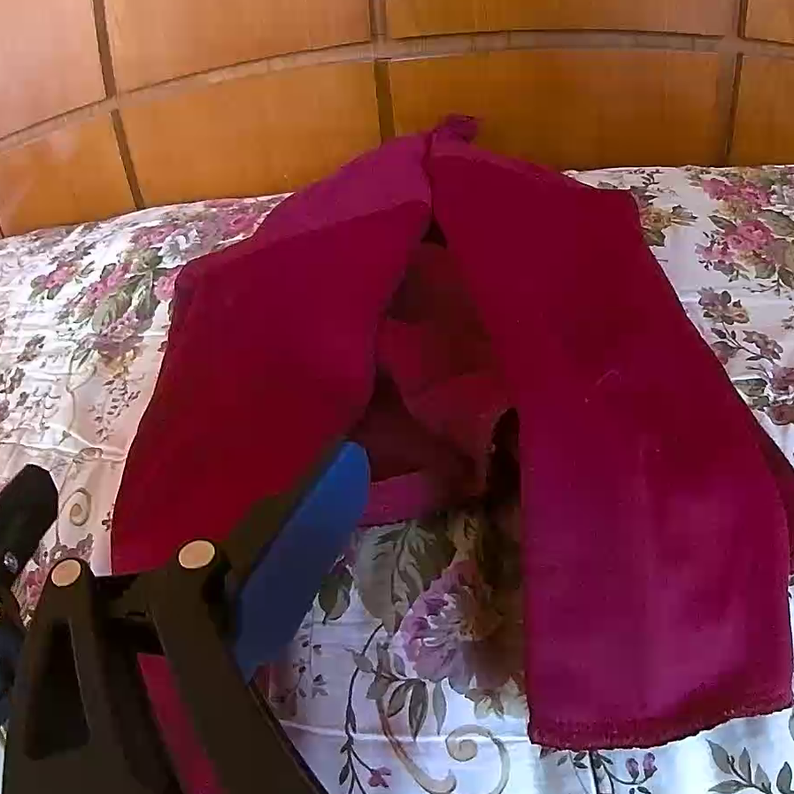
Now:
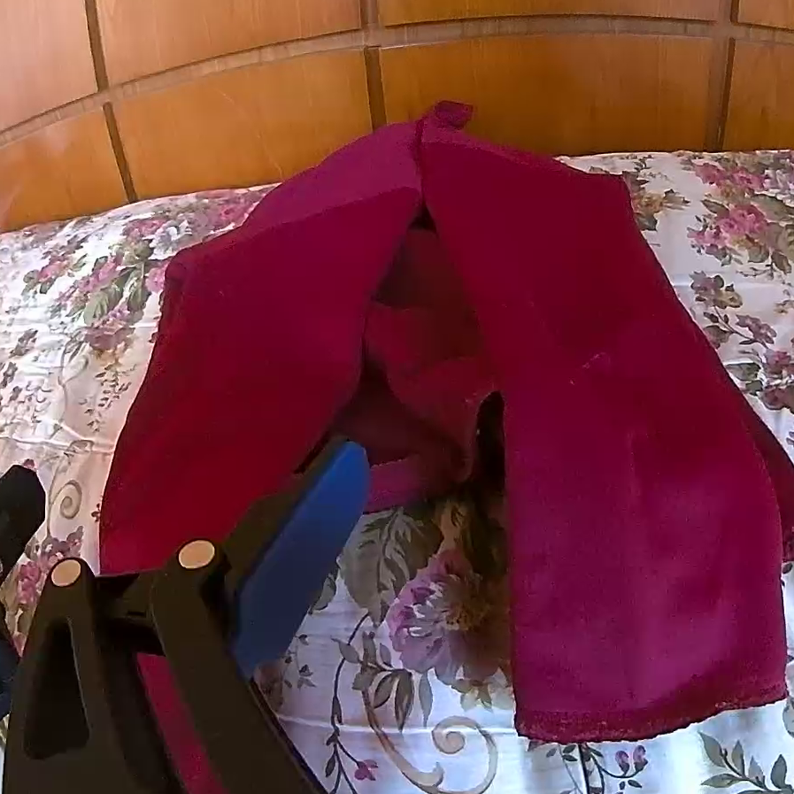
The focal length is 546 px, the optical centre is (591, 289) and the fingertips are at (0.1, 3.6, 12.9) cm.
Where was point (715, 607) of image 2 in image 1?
[723, 617]
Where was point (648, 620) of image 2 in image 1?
[658, 630]
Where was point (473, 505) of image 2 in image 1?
[484, 518]
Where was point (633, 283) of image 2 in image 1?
[641, 298]
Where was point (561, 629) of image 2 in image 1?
[572, 639]
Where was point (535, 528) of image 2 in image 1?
[546, 539]
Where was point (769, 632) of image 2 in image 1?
[776, 642]
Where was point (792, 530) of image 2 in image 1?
out of view
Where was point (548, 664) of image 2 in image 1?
[560, 673]
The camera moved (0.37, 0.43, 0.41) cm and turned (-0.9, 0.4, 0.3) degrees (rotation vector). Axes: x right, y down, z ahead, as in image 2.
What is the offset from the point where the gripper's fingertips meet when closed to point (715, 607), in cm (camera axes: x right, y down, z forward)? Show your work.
Match in image 1: (723, 617)
Lens distortion: too large to triangulate
Estimated depth ≈ 15.6 cm
Right of the camera ≈ 4.1 cm
Down from the camera ≈ 10.6 cm
Offset = (right, down, depth) - fingertips = (4.1, 10.6, 15.6) - (0.1, 3.6, 12.9) = (4.0, 7.0, 2.7) cm
If I closed now, would that point be between the fingertips? no
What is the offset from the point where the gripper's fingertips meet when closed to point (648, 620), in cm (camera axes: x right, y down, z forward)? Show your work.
Match in image 1: (658, 630)
Lens distortion: too large to triangulate
Estimated depth ≈ 15.0 cm
Right of the camera ≈ 1.8 cm
Down from the camera ≈ 10.6 cm
Offset = (right, down, depth) - fingertips = (1.8, 10.6, 15.0) - (0.1, 3.6, 12.9) = (1.7, 7.0, 2.1) cm
If I closed now, would that point be between the fingertips? no
